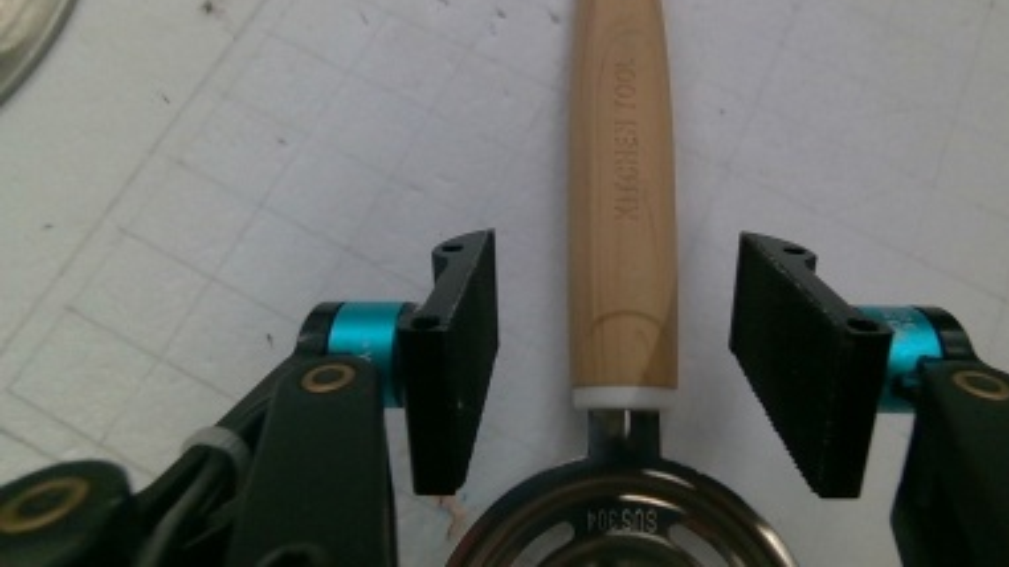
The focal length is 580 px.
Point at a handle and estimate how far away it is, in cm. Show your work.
Location: (621, 149)
Edge pixels: (570, 170), (673, 170)
Size in the image = 673 − 570 = 103 px
Physical size ≈ 2.2 cm
Distance from the camera = focal length × physical size ÷ size in the image = 580 × 2.2 ÷ 103 = 12.4 cm
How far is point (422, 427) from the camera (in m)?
0.072
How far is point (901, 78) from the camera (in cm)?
14.9
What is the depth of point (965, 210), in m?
0.140
